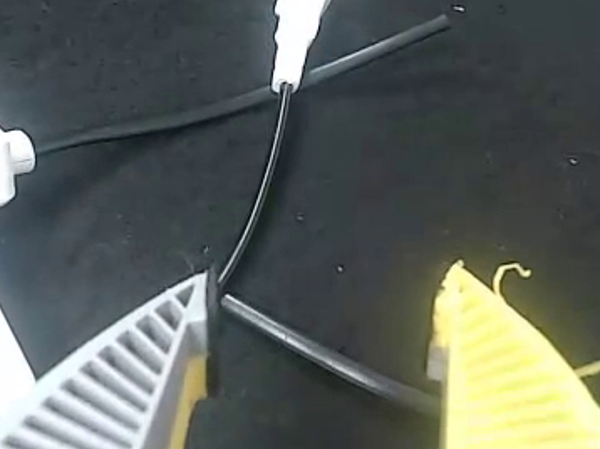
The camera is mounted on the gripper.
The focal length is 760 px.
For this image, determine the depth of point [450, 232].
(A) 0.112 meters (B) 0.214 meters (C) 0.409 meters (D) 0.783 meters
B
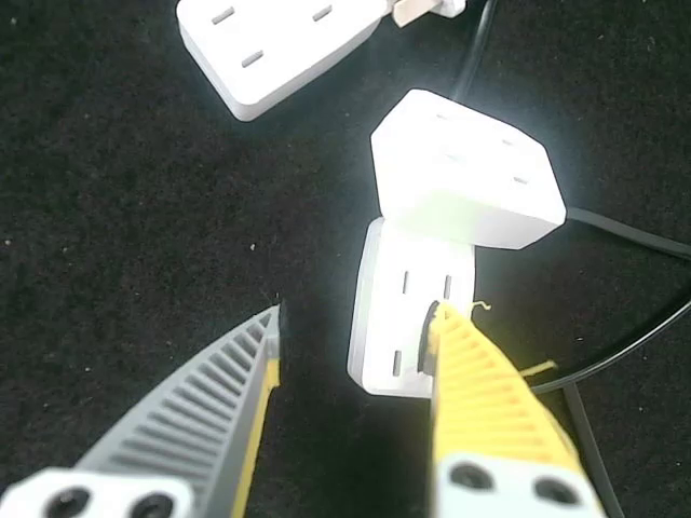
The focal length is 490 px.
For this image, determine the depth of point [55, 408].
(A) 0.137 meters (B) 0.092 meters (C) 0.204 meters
A
